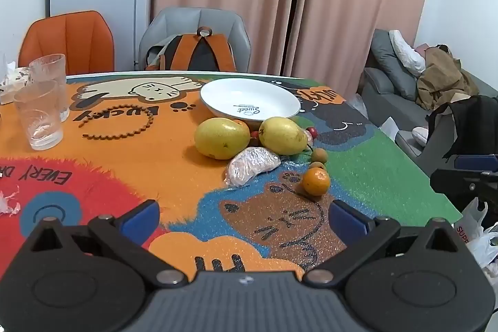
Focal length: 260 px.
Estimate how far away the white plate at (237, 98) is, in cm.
53.0
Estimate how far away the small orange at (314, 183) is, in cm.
36.2
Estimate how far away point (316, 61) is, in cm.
195.8
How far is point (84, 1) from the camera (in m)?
0.942
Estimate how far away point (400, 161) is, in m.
0.465
